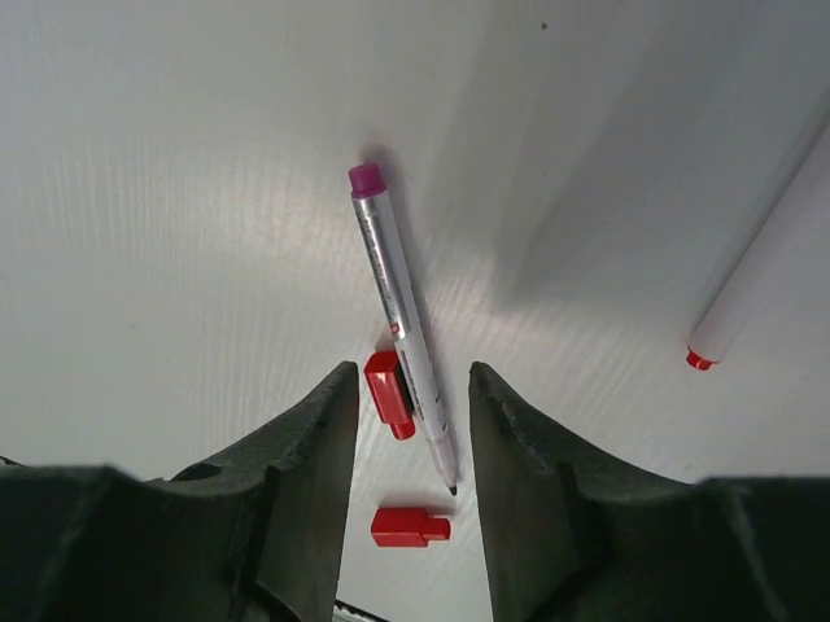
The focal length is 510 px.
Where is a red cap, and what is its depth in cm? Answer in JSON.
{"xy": [402, 528], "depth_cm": 22.0}
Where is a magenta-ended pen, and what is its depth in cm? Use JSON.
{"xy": [370, 197], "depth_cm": 14.5}
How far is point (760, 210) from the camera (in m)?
0.13
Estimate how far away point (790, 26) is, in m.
0.11
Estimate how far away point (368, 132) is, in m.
0.14
